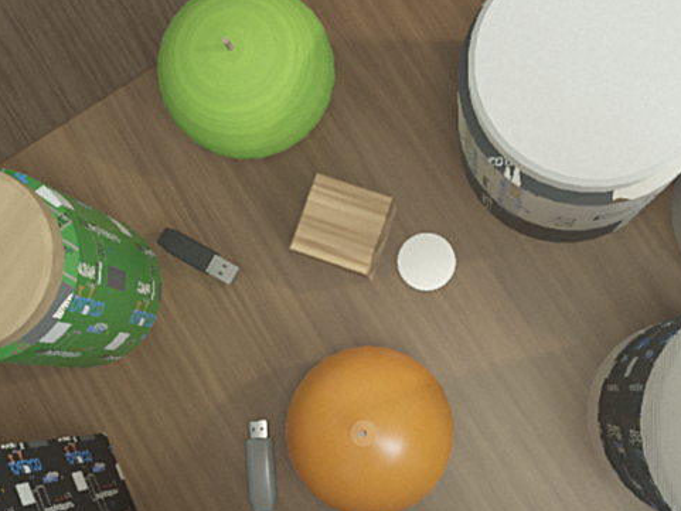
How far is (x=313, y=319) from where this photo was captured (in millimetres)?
502

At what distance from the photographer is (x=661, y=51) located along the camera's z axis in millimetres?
373

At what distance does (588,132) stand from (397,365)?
0.407ft

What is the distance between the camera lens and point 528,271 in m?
0.495

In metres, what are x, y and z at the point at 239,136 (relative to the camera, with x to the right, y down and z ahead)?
(-0.039, -0.046, 0.462)

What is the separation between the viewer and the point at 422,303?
1.633 feet

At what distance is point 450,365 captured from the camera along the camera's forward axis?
0.494 m

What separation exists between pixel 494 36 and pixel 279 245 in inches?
6.39

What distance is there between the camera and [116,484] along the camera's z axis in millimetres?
489

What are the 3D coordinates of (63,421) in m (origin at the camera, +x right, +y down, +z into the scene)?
(-0.118, 0.070, 0.508)

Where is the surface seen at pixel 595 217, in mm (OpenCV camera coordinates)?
(90, -13, 416)

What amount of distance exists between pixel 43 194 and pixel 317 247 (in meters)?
0.118

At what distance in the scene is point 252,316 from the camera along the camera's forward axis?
505 millimetres

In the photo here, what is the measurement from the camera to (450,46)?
509 millimetres

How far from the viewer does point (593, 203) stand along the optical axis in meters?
0.389
